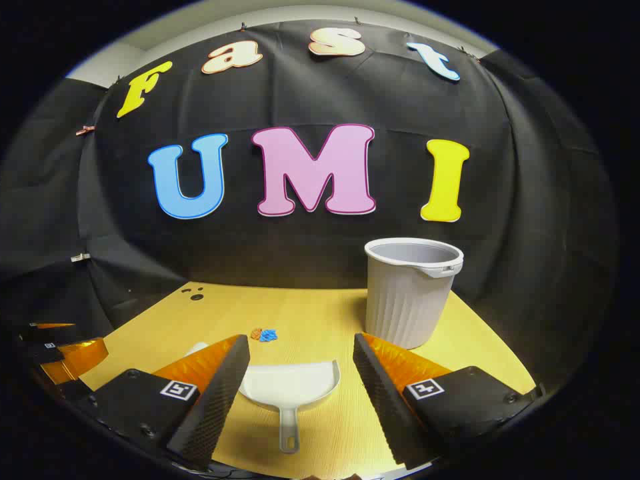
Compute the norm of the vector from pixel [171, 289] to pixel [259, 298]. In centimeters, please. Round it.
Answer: 42 cm.
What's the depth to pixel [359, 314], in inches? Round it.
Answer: 23 in.
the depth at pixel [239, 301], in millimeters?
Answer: 646 mm.
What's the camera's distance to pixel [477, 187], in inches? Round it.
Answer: 24 in.
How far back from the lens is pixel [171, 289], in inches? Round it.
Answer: 28 in.
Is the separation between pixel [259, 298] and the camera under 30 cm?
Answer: No.
